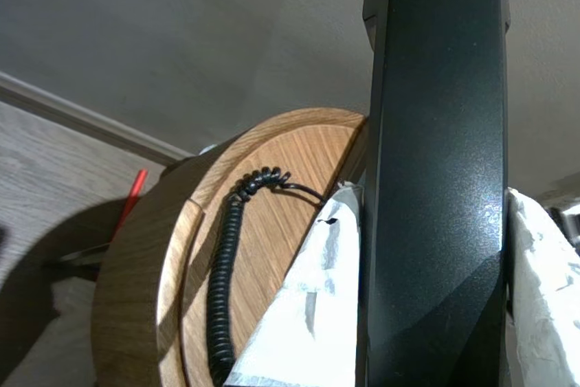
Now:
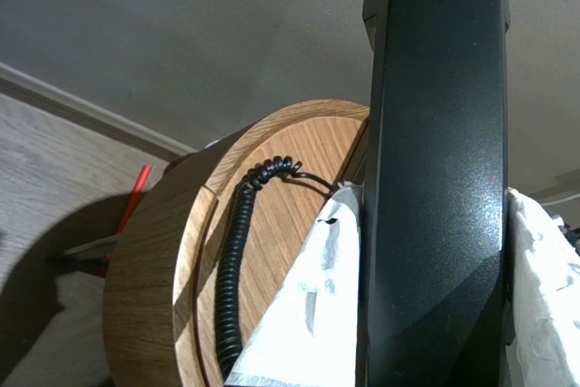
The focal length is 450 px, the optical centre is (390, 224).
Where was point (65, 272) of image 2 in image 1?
[61, 278]
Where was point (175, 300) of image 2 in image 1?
[159, 317]
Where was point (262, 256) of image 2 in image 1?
[250, 269]
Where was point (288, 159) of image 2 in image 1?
[276, 169]
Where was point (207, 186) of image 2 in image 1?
[192, 200]
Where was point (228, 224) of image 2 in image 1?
[217, 237]
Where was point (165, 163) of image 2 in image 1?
[162, 168]
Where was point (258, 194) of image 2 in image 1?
[246, 206]
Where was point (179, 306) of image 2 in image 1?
[164, 323]
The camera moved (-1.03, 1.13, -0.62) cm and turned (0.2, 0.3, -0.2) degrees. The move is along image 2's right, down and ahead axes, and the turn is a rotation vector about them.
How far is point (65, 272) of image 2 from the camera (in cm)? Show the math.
Match in image 1: (61, 278)
Lens distortion: small
Without the rotation = (61, 278) rotated by (-0.2, -0.3, 0.2) degrees = (57, 279)
Shift in x = 57 - 65 = -8 px, too small to triangulate
Depth ≈ 75.4 cm
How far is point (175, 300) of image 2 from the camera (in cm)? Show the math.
Match in image 1: (159, 317)
Lens distortion: small
Without the rotation = (159, 317) rotated by (-0.2, -0.3, 0.2) degrees = (156, 318)
Shift in x = 156 - 175 = -19 px
Pixels from centre = 156 - 390 = -234 px
Depth = (focal length · move right - pixels from centre · move ahead) / shift = (450 · (-1.03) - (-234) · (-0.62)) / (-19) = (-463.5 - 145.08) / (-19) = -608.58 / (-19) = 32.0 cm
